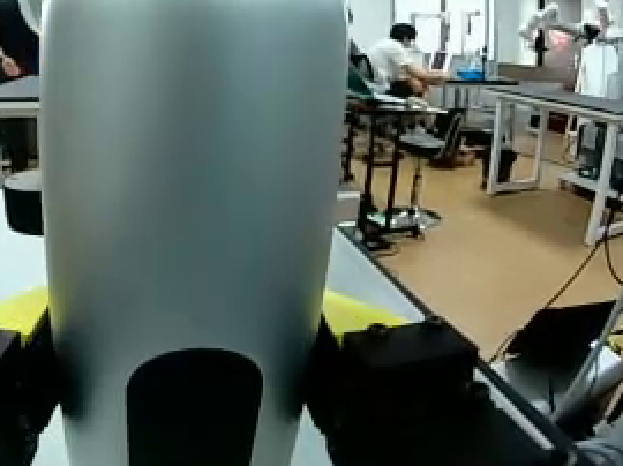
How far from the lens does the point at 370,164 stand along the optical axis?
2.641m

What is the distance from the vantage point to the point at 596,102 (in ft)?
8.764

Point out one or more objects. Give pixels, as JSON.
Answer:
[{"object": "probe", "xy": [190, 243]}]

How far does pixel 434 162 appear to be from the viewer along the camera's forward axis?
4224 millimetres

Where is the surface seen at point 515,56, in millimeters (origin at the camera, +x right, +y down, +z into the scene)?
(2808, -2096, 5776)

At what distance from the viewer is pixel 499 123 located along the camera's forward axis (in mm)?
3267

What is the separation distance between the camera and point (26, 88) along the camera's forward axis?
1.760m

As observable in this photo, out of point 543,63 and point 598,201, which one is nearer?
point 598,201

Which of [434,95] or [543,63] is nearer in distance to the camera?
[434,95]

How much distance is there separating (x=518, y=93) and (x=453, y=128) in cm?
77.0

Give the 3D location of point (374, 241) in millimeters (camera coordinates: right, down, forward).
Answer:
(336, 50, 2578)

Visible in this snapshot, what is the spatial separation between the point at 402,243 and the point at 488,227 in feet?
2.061

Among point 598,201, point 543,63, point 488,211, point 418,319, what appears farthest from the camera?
point 543,63

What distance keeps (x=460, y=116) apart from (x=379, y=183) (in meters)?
0.915

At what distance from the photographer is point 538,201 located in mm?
3273

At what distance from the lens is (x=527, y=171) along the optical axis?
3.979 metres

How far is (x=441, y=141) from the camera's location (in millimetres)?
2774

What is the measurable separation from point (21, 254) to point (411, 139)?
2.623 meters
